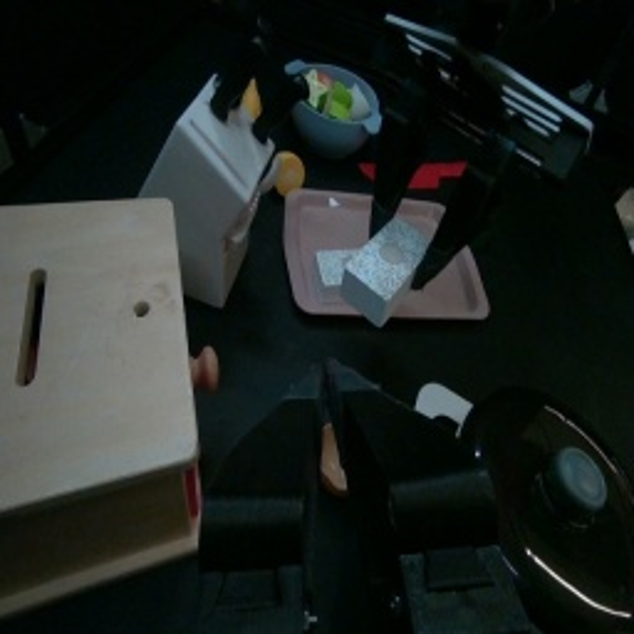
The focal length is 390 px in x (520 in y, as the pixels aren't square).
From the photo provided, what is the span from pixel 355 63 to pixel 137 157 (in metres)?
0.447

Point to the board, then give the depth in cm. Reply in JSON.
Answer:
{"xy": [459, 293], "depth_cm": 48.4}

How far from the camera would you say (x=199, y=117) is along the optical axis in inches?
12.54

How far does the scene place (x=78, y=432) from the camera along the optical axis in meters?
0.209

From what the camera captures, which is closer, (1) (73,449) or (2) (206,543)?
(2) (206,543)

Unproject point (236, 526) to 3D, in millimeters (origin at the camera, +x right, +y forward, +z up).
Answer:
(-13, 61, -25)

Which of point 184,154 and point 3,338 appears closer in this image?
point 3,338

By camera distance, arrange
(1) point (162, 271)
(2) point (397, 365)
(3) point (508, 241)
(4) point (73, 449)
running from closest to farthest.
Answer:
(4) point (73, 449)
(1) point (162, 271)
(2) point (397, 365)
(3) point (508, 241)

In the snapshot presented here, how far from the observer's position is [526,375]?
43.3 centimetres

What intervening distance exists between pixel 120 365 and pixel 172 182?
5.83 inches

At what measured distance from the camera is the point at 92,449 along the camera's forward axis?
0.676 feet

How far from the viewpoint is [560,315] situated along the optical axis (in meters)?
0.496

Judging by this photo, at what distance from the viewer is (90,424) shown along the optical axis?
0.212 meters

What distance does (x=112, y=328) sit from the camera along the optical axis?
9.57 inches

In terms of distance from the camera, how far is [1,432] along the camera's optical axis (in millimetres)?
201

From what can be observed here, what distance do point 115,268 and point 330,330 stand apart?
0.215 m

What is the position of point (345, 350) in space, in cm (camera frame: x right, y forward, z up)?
(2.8, 40.5, -2.4)

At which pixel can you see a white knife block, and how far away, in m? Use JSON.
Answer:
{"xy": [214, 162], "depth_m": 0.315}

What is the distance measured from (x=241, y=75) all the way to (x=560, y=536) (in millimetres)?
332
